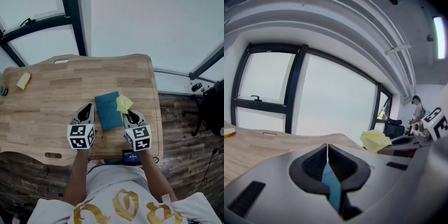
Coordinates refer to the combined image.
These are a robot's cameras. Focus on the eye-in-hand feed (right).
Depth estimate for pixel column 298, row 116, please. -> It's roughly 79.5cm from the lens.
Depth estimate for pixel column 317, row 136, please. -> It's roughly 53.7cm from the lens.
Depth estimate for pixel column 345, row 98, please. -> It's roughly 109.0cm from the lens.
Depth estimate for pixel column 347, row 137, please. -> It's roughly 62.4cm from the lens.
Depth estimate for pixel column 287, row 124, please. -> It's roughly 65.1cm from the lens.
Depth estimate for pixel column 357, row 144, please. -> It's roughly 52.8cm from the lens.
